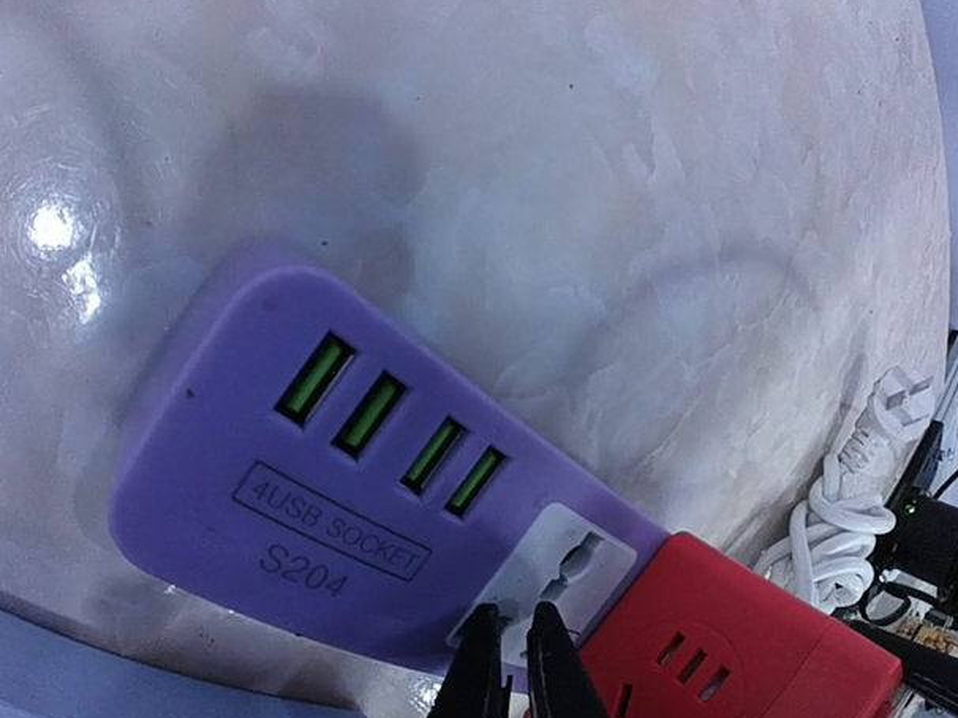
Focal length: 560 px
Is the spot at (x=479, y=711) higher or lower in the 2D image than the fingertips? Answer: lower
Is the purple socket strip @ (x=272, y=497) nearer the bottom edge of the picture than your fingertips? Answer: no
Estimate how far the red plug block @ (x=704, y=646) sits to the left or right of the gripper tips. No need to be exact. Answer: 4 cm to the right
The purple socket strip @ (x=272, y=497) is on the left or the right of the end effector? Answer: left
